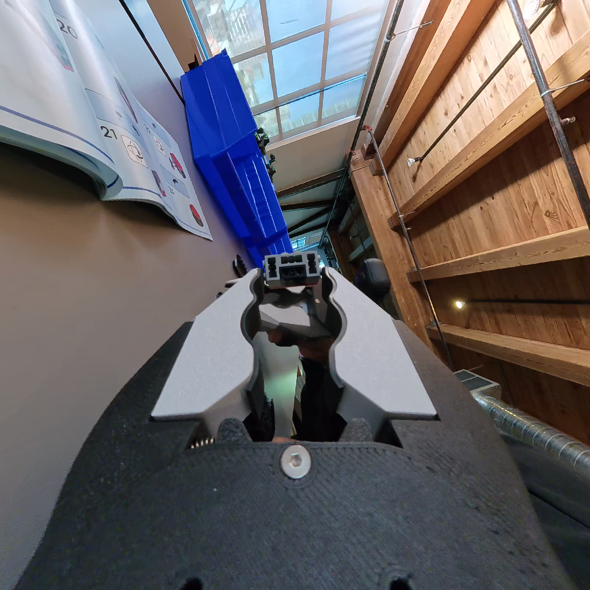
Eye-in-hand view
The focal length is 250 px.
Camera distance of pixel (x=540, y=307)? Roughly 2.86 m.
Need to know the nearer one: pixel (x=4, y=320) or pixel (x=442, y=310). It's pixel (x=4, y=320).
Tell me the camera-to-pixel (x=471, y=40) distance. That's 2.62 m.
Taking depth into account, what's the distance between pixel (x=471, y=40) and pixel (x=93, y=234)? The distance is about 4.14 m.
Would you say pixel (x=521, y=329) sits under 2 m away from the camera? No.
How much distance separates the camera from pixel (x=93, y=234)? Its depth is about 0.12 m.
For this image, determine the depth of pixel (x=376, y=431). 0.07 m or so.
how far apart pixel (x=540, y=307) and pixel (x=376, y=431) Best guess: 3.97 m.
